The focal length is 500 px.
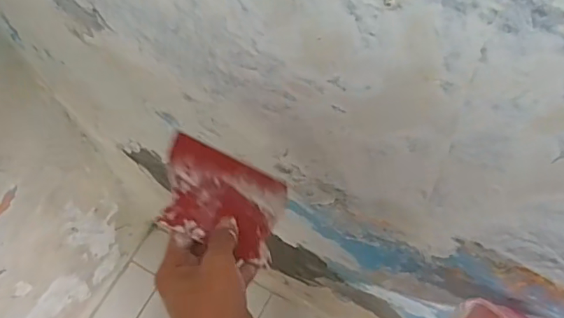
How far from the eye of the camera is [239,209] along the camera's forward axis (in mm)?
455

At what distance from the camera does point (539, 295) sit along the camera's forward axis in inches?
19.00

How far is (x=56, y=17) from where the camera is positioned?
0.54 meters

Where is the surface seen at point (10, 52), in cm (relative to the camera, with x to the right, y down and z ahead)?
(-39.7, -15.6, 72.7)

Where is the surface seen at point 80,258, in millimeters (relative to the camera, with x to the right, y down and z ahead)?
(-496, 245, 1221)

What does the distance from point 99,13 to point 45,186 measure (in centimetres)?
59.8

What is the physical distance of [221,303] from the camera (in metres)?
0.35

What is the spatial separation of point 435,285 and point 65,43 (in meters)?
0.53

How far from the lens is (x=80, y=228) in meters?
1.15

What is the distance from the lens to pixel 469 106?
0.30 meters

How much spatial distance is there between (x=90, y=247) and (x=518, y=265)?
1058mm

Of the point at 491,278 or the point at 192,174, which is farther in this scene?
the point at 491,278

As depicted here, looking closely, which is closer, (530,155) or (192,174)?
(530,155)

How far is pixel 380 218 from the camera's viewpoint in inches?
20.68

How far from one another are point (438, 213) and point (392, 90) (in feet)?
0.54

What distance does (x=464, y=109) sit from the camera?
30.7 centimetres

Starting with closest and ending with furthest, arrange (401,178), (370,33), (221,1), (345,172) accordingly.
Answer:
1. (370,33)
2. (221,1)
3. (401,178)
4. (345,172)

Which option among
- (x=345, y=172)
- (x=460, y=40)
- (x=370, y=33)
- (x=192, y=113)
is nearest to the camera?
(x=460, y=40)

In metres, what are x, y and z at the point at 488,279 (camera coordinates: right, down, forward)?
(0.211, 0.123, 0.510)

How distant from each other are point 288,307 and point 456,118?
1.19 m

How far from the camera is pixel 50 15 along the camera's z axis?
539 mm

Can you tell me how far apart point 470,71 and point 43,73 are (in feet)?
2.35

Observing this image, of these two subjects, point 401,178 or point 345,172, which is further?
point 345,172
